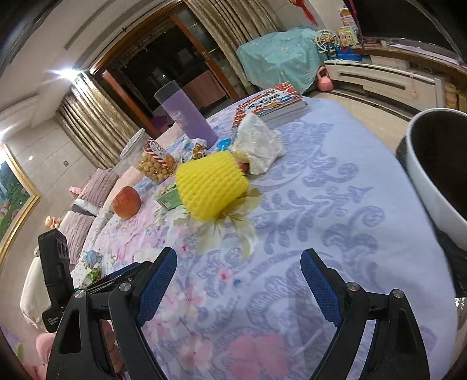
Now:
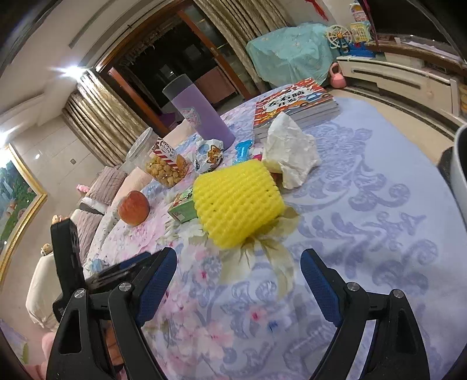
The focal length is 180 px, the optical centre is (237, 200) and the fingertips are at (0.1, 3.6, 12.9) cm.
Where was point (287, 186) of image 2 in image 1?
[253, 172]
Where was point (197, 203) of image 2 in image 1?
[178, 184]
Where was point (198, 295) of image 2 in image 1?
[179, 266]
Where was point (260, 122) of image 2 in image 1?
[238, 123]
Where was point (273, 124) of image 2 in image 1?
[243, 121]
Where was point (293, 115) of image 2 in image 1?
[266, 115]
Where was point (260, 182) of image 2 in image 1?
[227, 166]
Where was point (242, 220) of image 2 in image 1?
[213, 196]
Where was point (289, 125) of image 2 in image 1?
[256, 122]
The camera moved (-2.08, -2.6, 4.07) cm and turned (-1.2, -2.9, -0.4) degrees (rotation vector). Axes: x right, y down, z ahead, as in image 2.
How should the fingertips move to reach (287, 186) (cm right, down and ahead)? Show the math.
In image 1: (253, 172)
Lens distortion: small
Without the rotation = (253, 172) rotated by (1.2, 2.9, 0.4) degrees = (263, 168)
Shift in x = 263 - 287 = -24 px
Pixels from centre = 263 - 237 = 26 px
Depth = (focal length × move right - pixels from centre × move ahead) / shift = (180 × (-2.08) - 26 × 4.07) / (-24) = (-374.4 - 105.82) / (-24) = -480.22 / (-24) = 20.0 cm
Right of the camera ≈ 5.7 cm
Down from the camera ≈ -1.6 cm
Offset = (right, down, depth) - fingertips = (5.7, -1.6, 20.0) - (0.1, 3.6, 12.9) = (5.6, -5.2, 7.1) cm
If I closed now, would that point be between the fingertips? no
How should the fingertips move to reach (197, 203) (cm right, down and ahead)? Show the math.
In image 1: (178, 184)
Lens distortion: small
Without the rotation = (178, 184) rotated by (1.2, 2.9, 0.4) degrees = (188, 180)
Shift in y = 180 - 203 = -23 px
Pixels from centre = 180 - 200 = -20 px
Depth = (focal length × move down - pixels from centre × move ahead) / shift = (180 × (-2.6) - (-20) × 4.07) / (-23) = (-468 - (-81.4)) / (-23) = -386.6 / (-23) = 16.8 cm
Right of the camera = (x - centre x) × depth / focal length = (197 - 237) × 16.8 / 180 = -3.7 cm
Down from the camera = (y - centre y) × depth / focal length = (203 - 200) × 16.8 / 180 = 0.3 cm
Offset = (right, down, depth) - fingertips = (-3.7, 0.3, 16.8) - (0.1, 3.6, 12.9) = (-3.8, -3.3, 3.9) cm
If I closed now, would that point be between the fingertips? no
